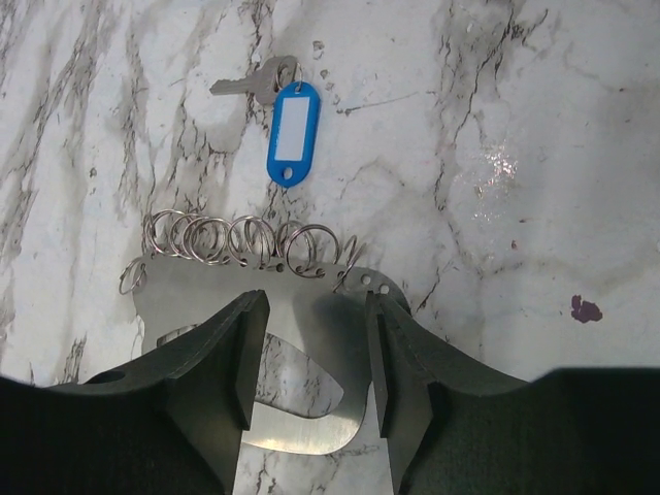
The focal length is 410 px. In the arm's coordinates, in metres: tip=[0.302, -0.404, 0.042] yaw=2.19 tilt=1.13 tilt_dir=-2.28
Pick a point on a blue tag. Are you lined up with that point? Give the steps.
Blue tag: pixel (299, 102)
Going straight down, the gripper lands at: (338, 307)
Offset right in the image ≈ -0.016 m
Offset up in the image ≈ 0.093 m
Image right, in the arm's axes = (cos(yaw), sin(yaw)) = (cos(2.19), sin(2.19)) = (-0.580, 0.814)
Image up, in the arm's axes = (-sin(yaw), cos(yaw)) = (-0.814, -0.580)
Move = offset right × image right + offset up × image up = -0.016 × (-0.580, 0.814) + 0.093 × (-0.814, -0.580) = (-0.066, -0.067) m
Target = tip + move = (0.302, -0.404) + (-0.066, -0.067) = (0.236, -0.471) m
Length of the move = √((-0.066)² + (-0.067)²) = 0.094 m
Lined up (within 0.02 m)? 0.094 ≥ 0.02, so no
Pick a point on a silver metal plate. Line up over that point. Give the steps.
Silver metal plate: pixel (182, 293)
Going straight down, the gripper lands at: (338, 307)
Offset right in the image ≈ -0.089 m
Offset up in the image ≈ 0.009 m
Image right, in the arm's axes = (cos(yaw), sin(yaw)) = (cos(2.19), sin(2.19)) = (-0.580, 0.814)
Image up, in the arm's axes = (-sin(yaw), cos(yaw)) = (-0.814, -0.580)
Move = offset right × image right + offset up × image up = -0.089 × (-0.580, 0.814) + 0.009 × (-0.814, -0.580) = (0.044, -0.078) m
Target = tip + move = (0.302, -0.404) + (0.044, -0.078) = (0.346, -0.482) m
Length of the move = √(0.044² + (-0.078)²) = 0.090 m
Lined up to begin with (within 0.02 m)? 0.090 ≥ 0.02, so no
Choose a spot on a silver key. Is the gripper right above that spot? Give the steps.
Silver key: pixel (275, 74)
Going straight down, the gripper lands at: (338, 307)
Offset right in the image ≈ -0.030 m
Offset up in the image ≈ 0.112 m
Image right, in the arm's axes = (cos(yaw), sin(yaw)) = (cos(2.19), sin(2.19)) = (-0.580, 0.814)
Image up, in the arm's axes = (-sin(yaw), cos(yaw)) = (-0.814, -0.580)
Move = offset right × image right + offset up × image up = -0.030 × (-0.580, 0.814) + 0.112 × (-0.814, -0.580) = (-0.074, -0.089) m
Target = tip + move = (0.302, -0.404) + (-0.074, -0.089) = (0.228, -0.493) m
Length of the move = √((-0.074)² + (-0.089)²) = 0.116 m
Lined up (within 0.02 m)? 0.116 ≥ 0.02, so no
